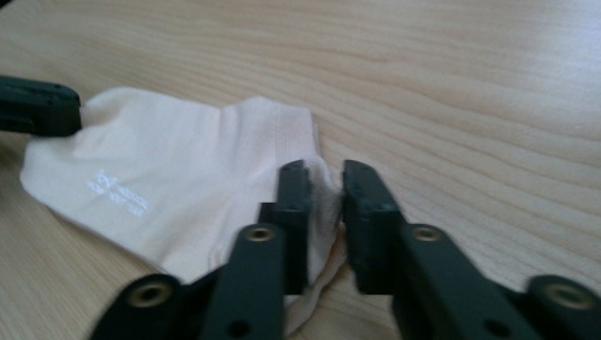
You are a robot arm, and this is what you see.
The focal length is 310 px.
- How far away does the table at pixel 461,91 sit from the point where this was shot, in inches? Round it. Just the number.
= 6
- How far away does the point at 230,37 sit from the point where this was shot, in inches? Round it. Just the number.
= 8
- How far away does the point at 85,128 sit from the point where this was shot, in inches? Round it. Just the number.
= 7
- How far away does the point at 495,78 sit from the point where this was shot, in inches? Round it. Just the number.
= 6
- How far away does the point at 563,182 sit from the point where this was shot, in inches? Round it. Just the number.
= 4
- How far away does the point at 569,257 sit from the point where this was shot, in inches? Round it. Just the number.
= 4
